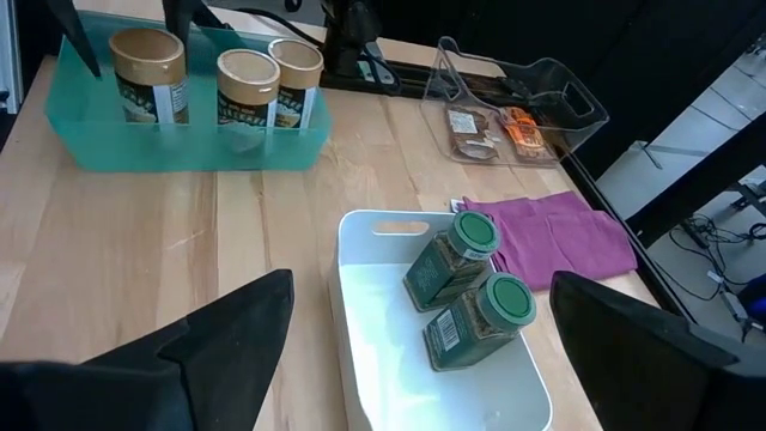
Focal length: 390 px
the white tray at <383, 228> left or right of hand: Left.
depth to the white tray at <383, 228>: 37.7 centimeters.
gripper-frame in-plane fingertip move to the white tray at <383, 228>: Left: 1.2 centimeters, down: 8.5 centimeters.
